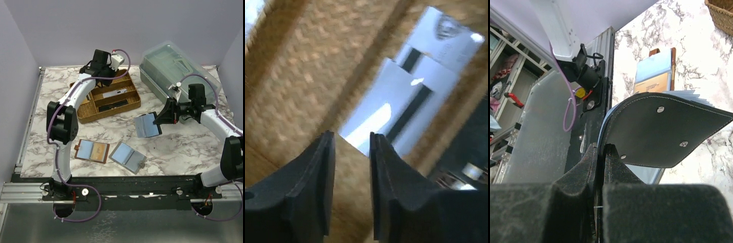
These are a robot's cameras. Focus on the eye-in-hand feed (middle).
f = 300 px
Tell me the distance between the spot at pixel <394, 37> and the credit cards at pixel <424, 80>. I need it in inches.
about 1.9 in
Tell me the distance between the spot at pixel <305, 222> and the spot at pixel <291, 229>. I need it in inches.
about 0.6 in
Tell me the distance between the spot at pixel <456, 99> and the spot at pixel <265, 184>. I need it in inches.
about 8.3 in
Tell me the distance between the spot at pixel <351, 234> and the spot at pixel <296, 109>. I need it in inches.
about 5.1 in
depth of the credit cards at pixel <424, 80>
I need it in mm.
about 264 mm
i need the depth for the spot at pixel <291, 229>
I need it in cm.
about 6.7 cm
